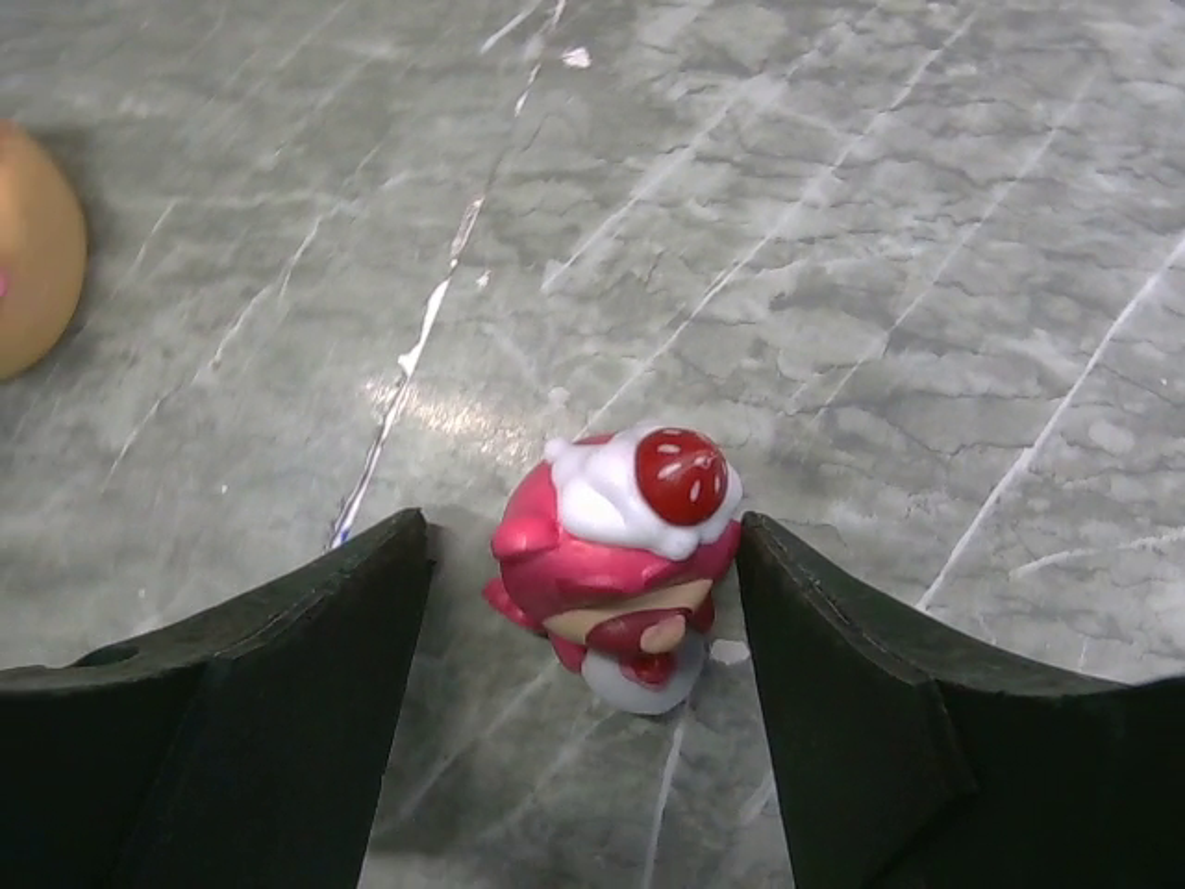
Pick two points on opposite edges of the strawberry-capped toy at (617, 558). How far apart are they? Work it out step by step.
Actual size ≈ 3.8 cm
Edge pixels: (499, 526), (712, 585)
Size in the image = √((712 − 499)² + (585 − 526)²) = 221 px
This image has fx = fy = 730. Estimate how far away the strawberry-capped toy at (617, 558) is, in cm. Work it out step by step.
Distance = focal length × actual size ÷ size in the image = 730 × 3.8 ÷ 221 = 12.6 cm
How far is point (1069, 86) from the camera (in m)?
0.178
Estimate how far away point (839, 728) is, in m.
0.083
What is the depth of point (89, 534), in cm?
15.2
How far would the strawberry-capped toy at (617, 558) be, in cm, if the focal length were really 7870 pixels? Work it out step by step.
Distance = focal length × actual size ÷ size in the image = 7870 × 3.8 ÷ 221 = 135.3 cm
